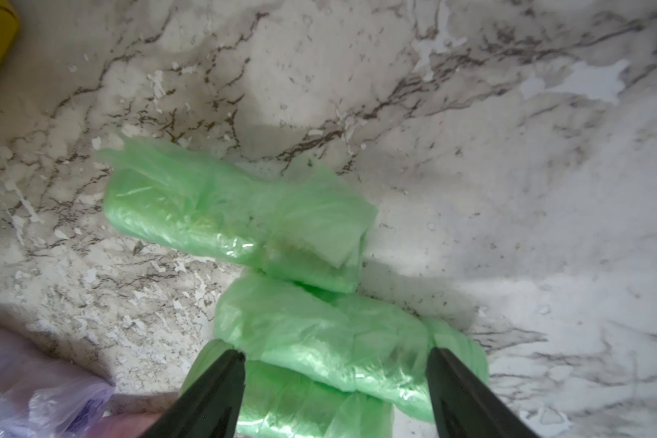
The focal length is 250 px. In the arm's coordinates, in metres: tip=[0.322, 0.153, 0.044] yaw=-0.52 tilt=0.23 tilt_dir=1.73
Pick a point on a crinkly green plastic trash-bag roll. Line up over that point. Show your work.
Crinkly green plastic trash-bag roll: at (294, 410)
Where the gripper would land: (332, 358)
Error right in the image ≈ -0.018 m
Error up in the image ≈ -0.033 m
Image right, in the arm's axes = (cos(yaw), sin(yaw)) = (cos(-0.52), sin(-0.52)) = (0.868, -0.497)
Image up, in the arm's axes = (-sin(yaw), cos(yaw)) = (0.497, 0.868)
Move = error right × image right + error up × image up = -0.018 × (0.868, -0.497) + (-0.033) × (0.497, 0.868) = (-0.032, -0.020) m
Target = tip + move = (0.322, 0.153) + (-0.032, -0.020) = (0.290, 0.133) m
Length of the move = √((-0.032)² + (-0.020)²) = 0.038 m
Lined up before the move (within 0.02 m)? 0.038 ≥ 0.02, so no
